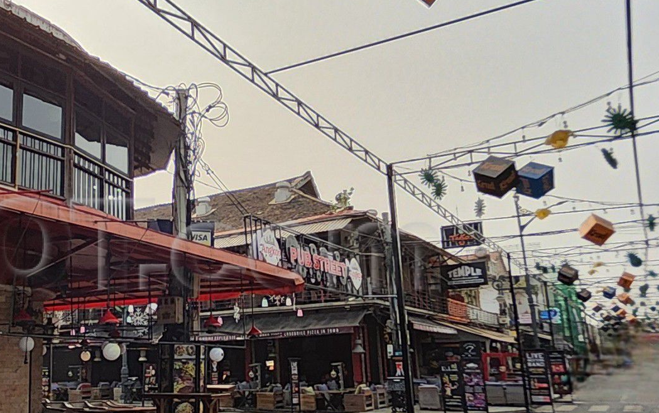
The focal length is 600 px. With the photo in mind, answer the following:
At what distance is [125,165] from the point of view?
42.9 feet

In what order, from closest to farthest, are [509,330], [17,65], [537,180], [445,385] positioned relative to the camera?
[17,65] → [537,180] → [445,385] → [509,330]

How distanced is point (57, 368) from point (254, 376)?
11126 millimetres

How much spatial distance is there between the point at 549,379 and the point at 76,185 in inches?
866

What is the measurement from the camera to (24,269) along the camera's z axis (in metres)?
9.86

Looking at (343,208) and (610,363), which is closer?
(343,208)

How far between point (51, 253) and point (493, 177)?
759 centimetres

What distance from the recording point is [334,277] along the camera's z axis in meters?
17.9

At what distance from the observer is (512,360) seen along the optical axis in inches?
1526

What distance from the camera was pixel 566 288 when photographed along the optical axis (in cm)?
5174

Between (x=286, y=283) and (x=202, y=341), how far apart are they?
4.44 meters

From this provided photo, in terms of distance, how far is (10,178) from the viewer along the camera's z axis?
8939 millimetres

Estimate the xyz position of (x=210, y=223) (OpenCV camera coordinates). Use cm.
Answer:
(-243, 34, 1176)

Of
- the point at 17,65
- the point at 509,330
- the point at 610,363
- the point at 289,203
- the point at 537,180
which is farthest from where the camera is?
the point at 610,363

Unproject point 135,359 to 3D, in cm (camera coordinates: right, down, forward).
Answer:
(-1055, 828, 3068)

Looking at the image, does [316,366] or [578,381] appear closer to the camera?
[316,366]

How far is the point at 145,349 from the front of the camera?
27.4 meters

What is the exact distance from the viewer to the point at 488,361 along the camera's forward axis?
34240mm

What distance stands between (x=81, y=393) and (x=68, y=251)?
16467 mm

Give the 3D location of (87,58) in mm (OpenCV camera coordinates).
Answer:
(-4304, -2632, 10113)

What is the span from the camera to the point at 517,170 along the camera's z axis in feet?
39.3

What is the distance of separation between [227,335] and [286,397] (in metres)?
4.65

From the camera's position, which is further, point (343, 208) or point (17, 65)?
point (343, 208)
